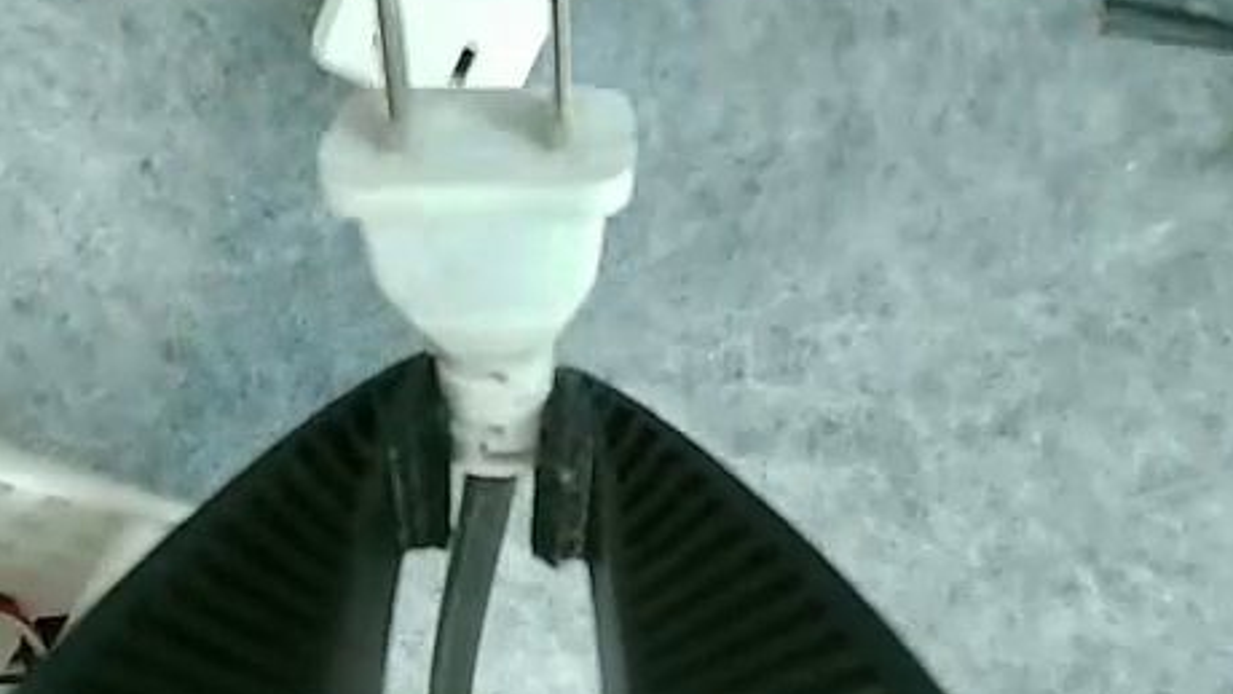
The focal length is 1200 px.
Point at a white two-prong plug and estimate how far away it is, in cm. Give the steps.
Location: (483, 194)
Edges: (319, 152), (602, 235)
Size in the image = sqrt((602 - 319)^2 + (235 - 152)^2) = 295 px
Physical size: about 2.8 cm
Distance = focal length * physical size / size in the image = 1200 * 2.8 / 295 = 11.4 cm
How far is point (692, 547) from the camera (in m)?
0.101
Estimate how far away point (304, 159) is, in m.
0.198
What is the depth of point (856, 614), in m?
0.091
